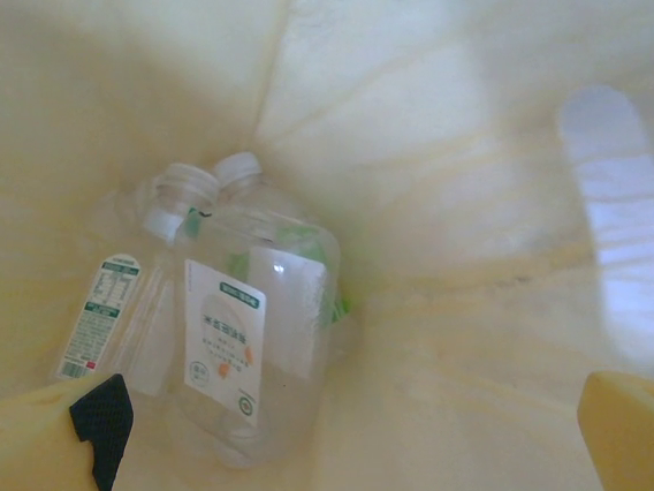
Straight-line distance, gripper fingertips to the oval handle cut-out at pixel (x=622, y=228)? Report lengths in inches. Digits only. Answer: 4.2
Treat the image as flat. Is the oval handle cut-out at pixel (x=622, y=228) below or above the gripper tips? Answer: above
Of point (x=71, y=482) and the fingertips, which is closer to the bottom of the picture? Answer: point (x=71, y=482)
